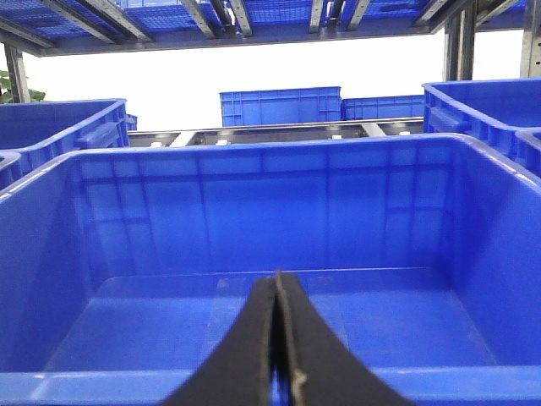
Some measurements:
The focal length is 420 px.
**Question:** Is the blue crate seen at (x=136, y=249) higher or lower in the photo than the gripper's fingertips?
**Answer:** higher

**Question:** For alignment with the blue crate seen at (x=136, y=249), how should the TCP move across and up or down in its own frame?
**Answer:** 162 millimetres to the left and 166 millimetres down

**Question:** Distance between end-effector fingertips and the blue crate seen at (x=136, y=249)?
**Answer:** roughly 413 millimetres

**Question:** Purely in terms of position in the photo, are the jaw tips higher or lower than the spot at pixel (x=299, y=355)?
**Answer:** higher

